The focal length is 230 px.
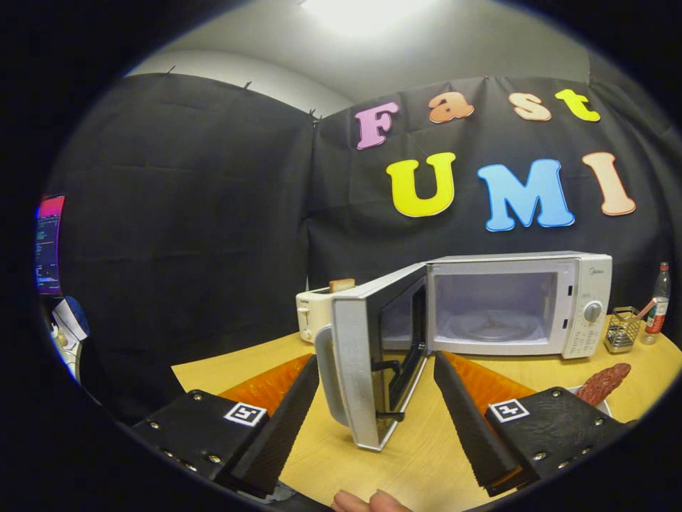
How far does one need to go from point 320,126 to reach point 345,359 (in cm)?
153.2

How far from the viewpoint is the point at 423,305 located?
0.433m

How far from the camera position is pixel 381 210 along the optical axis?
101.4 centimetres

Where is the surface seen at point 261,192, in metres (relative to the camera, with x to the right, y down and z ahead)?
(-0.390, -0.349, 1.046)

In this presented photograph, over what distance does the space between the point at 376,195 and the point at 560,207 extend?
0.794 m

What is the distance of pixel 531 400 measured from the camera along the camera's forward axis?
0.054m

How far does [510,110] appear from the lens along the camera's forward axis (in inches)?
24.20

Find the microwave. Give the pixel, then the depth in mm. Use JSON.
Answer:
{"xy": [519, 302], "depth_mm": 519}

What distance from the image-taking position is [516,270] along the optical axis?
0.349 metres

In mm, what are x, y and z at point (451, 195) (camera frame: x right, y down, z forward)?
(433, -284, 832)

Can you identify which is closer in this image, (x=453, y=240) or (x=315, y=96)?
(x=453, y=240)

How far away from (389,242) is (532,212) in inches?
24.07

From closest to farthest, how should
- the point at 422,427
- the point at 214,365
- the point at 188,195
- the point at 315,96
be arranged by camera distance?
the point at 422,427, the point at 214,365, the point at 188,195, the point at 315,96

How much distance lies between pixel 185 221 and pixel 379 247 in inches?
33.19

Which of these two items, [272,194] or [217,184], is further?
[272,194]

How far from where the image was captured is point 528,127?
574mm

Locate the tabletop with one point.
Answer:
(427, 456)

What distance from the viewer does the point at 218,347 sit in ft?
2.696

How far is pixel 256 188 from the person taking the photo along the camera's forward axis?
1027 millimetres
